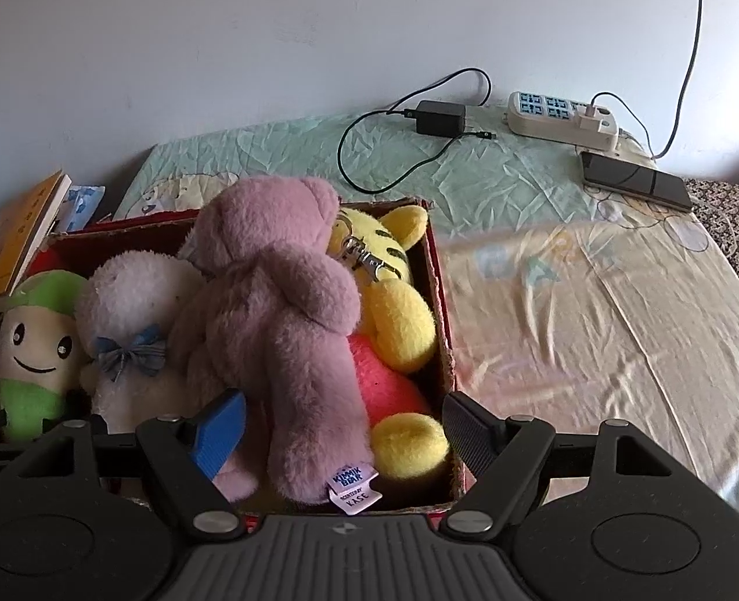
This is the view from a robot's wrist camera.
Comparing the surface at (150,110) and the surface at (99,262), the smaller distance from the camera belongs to the surface at (99,262).
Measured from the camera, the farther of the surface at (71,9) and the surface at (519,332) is the surface at (71,9).
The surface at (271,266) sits 7.0 in from the camera.
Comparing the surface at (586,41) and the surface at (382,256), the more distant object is the surface at (586,41).
